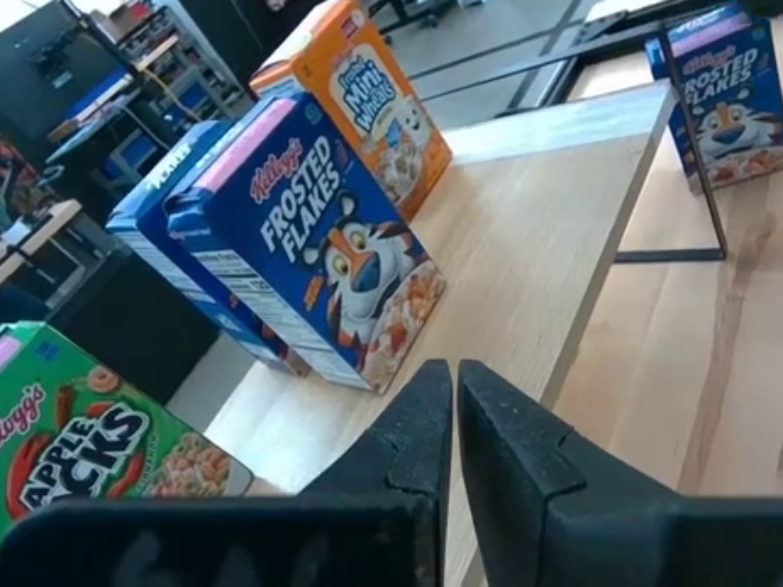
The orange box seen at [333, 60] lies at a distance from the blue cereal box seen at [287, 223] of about 139 millimeters.
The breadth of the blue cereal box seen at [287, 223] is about 78 millimeters.
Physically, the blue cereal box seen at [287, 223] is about 125 millimeters in length.
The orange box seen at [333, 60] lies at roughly 310 millimeters from the camera.
